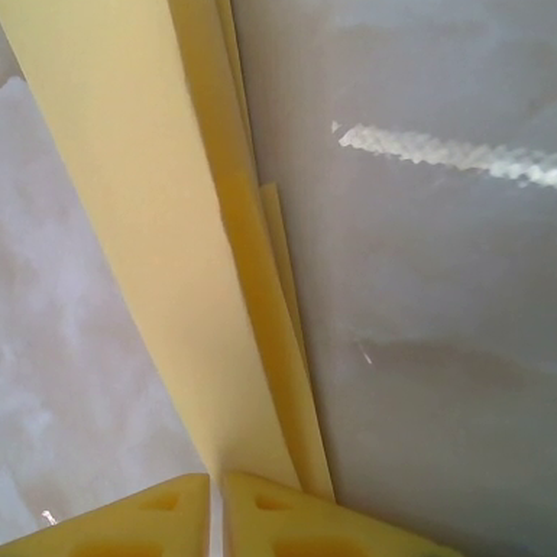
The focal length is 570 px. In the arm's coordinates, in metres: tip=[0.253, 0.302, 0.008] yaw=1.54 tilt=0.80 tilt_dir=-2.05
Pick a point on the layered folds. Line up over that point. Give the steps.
Layered folds: pixel (145, 194)
Where the gripper would land: (228, 496)
Offset right in the image ≈ -0.012 m
Offset up in the image ≈ 0.050 m
Image right, in the arm's axes = (cos(yaw), sin(yaw)) = (cos(1.54), sin(1.54)) = (0.031, 1.000)
Image up, in the arm's axes = (-sin(yaw), cos(yaw)) = (-1.000, 0.031)
Move = offset right × image right + offset up × image up = -0.012 × (0.031, 1.000) + 0.050 × (-1.000, 0.031) = (-0.050, -0.010) m
Goal = tip + move = (0.253, 0.302) + (-0.050, -0.010) = (0.203, 0.292) m
Length of the move = √((-0.050)² + (-0.010)²) = 0.051 m
Already lined up (within 0.02 m)? 0.051 ≥ 0.02, so no
